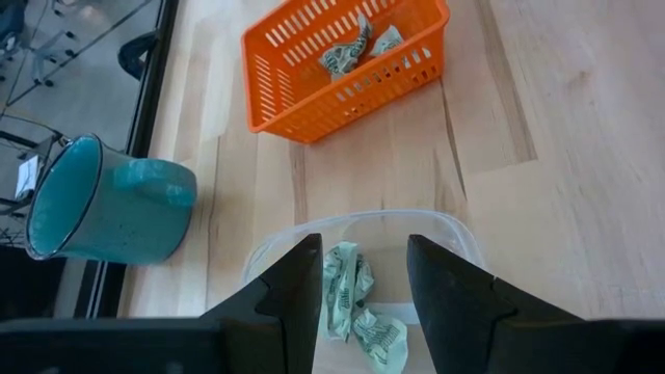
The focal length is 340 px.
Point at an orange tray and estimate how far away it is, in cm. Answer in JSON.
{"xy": [343, 95], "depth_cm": 23.2}
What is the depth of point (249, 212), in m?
0.300
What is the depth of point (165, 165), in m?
0.279
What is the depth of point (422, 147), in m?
0.236
